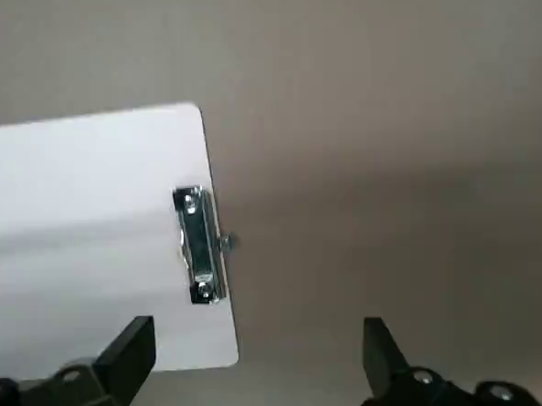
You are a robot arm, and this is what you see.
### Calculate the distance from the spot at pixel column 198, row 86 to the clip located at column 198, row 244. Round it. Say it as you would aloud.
twelve centimetres

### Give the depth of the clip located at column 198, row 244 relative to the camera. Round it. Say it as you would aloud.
twenty-eight centimetres

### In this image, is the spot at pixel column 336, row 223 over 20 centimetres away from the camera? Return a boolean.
true

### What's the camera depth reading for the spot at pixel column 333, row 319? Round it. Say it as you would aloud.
twenty-nine centimetres

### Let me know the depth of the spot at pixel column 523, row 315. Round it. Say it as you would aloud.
twenty-eight centimetres

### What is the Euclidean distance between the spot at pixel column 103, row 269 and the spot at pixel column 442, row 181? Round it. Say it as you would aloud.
twenty-eight centimetres

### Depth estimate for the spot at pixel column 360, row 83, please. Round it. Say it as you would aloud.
twenty-five centimetres

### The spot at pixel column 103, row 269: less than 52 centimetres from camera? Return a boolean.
true

